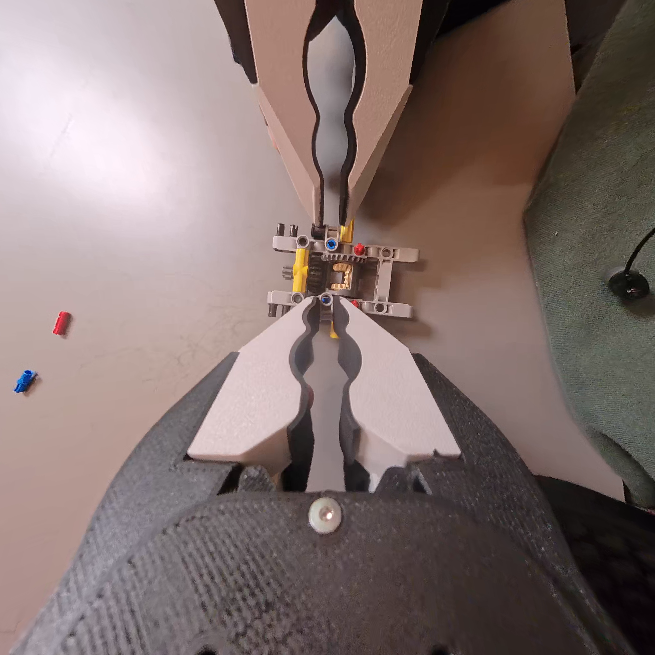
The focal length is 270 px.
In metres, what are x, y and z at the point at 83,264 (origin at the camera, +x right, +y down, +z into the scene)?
(-0.164, -0.042, 0.185)

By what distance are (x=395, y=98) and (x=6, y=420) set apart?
11.67 inches

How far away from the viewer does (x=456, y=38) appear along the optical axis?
0.18 meters

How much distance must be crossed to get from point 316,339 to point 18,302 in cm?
20.3

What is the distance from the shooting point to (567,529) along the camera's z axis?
0.15 m

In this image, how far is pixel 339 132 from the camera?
18.2cm

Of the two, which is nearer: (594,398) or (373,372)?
(373,372)

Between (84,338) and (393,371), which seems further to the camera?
(84,338)

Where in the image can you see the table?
[142,177]

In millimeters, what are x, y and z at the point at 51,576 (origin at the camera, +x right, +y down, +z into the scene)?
(-180, 163, 179)

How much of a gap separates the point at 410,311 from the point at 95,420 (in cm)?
21.6

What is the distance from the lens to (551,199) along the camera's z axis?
15.7 cm

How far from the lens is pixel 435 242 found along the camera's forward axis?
0.585 ft

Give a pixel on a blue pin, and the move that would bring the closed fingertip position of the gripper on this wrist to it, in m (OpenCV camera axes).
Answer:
(332, 244), offset (0.003, -0.032, 0.003)

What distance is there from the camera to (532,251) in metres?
0.17

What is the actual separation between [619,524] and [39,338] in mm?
370

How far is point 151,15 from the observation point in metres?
0.19

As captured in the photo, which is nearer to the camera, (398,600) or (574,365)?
(398,600)

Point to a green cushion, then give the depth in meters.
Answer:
(609, 248), 0.138 meters

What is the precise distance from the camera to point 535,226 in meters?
0.17
